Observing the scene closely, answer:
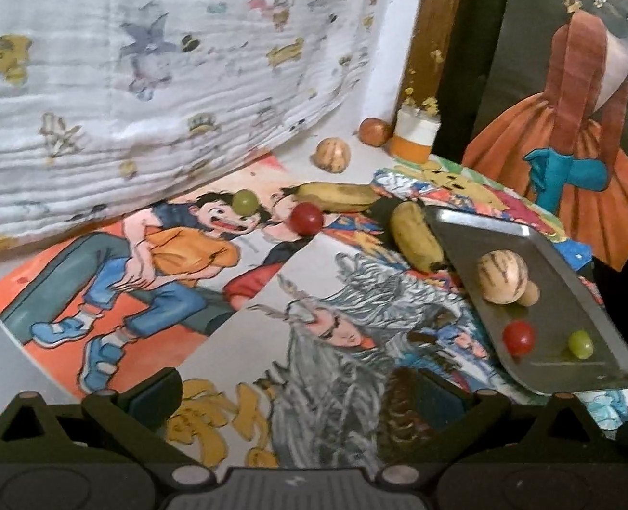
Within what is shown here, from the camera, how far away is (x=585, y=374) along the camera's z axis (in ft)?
0.785

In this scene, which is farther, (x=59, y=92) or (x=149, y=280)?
(x=149, y=280)

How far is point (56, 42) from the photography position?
141mm

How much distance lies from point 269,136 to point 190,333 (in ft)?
0.946

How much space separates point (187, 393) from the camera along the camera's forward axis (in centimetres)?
16.2

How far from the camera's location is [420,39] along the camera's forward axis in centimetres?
63.2

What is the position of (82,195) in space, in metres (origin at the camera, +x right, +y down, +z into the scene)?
(-0.162, -0.045, 0.212)

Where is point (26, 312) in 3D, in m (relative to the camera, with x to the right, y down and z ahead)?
(-0.183, 0.033, 0.172)

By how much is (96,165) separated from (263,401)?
0.630 ft

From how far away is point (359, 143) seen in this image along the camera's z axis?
0.705 m

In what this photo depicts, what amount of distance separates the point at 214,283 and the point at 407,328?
0.144 metres

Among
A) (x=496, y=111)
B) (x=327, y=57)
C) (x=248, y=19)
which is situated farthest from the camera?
(x=496, y=111)

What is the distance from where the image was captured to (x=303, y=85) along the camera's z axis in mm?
441

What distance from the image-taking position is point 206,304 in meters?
0.228

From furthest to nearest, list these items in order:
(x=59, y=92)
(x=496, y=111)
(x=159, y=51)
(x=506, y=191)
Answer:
1. (x=496, y=111)
2. (x=506, y=191)
3. (x=159, y=51)
4. (x=59, y=92)

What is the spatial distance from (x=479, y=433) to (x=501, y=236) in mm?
437

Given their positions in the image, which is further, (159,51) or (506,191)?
(506,191)

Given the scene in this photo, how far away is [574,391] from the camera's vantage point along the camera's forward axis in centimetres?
21.2

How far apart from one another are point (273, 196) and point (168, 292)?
202 millimetres

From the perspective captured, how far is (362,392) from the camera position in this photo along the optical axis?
0.191 m

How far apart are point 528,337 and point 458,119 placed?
78.9cm

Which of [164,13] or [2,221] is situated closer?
[2,221]

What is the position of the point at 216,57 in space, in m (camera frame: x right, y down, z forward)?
(-0.079, -0.170, 0.263)
